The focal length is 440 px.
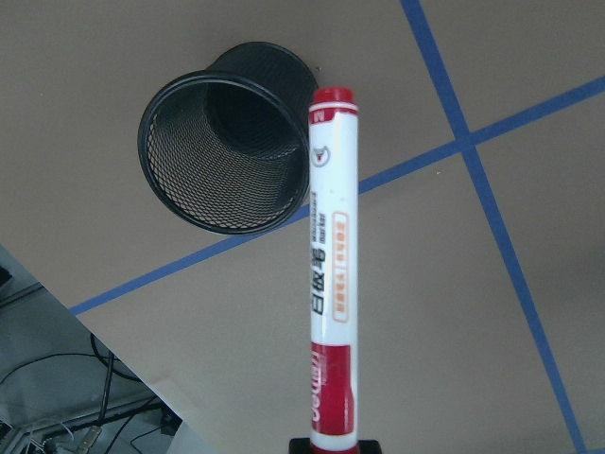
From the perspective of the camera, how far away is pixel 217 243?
36.2cm

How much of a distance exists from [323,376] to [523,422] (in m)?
0.45

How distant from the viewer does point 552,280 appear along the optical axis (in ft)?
1.16

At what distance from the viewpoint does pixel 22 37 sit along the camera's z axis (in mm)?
282

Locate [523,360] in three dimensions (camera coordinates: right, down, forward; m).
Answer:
(0.207, 0.124, 0.411)

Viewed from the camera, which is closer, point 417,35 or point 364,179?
point 417,35

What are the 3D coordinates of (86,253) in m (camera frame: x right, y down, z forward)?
(-0.192, 0.022, 0.390)

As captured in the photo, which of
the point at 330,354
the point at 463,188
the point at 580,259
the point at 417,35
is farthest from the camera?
the point at 580,259

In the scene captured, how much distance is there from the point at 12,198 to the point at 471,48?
14.42 inches

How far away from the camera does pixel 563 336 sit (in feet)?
1.27

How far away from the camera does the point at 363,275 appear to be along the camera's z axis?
37.4 cm

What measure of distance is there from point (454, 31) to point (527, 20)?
4.0cm

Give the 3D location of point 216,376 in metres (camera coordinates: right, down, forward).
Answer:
(-0.092, 0.158, 0.467)

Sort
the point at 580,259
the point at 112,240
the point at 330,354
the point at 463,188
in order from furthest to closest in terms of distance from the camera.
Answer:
1. the point at 112,240
2. the point at 580,259
3. the point at 463,188
4. the point at 330,354

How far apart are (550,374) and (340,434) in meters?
0.38

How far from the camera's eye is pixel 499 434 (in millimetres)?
483

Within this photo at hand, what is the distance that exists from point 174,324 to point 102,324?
71mm

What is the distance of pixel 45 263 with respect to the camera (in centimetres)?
40.3

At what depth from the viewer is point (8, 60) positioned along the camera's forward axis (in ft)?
0.96

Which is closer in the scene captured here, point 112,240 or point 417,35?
point 417,35

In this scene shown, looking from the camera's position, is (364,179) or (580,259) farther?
(580,259)

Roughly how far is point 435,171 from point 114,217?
25.7 centimetres

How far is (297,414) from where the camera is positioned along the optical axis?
0.48m
